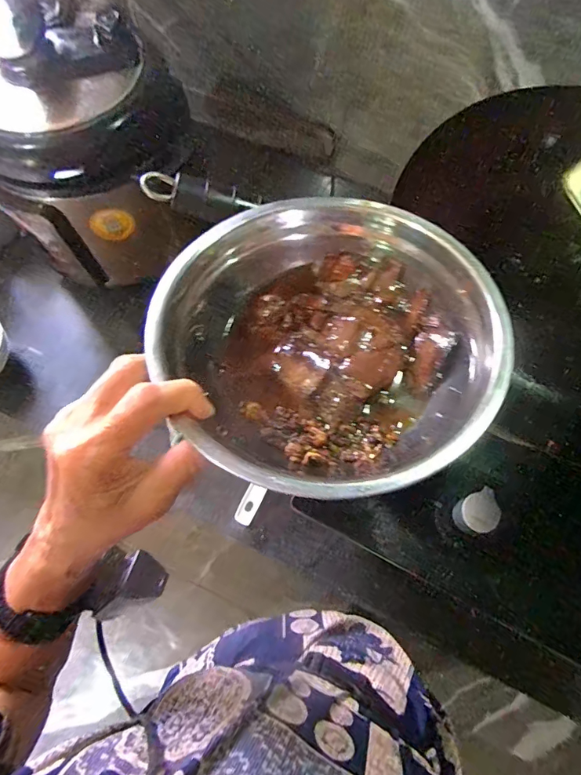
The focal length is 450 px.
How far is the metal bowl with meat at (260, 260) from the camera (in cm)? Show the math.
Edges: (144, 347), (514, 347)
True size ≈ 22.8 cm
Size in pixels = 514 - 144 = 370 px
Depth = focal length * true size / size in pixels = 450 * 22.8 / 370 = 27.7 cm
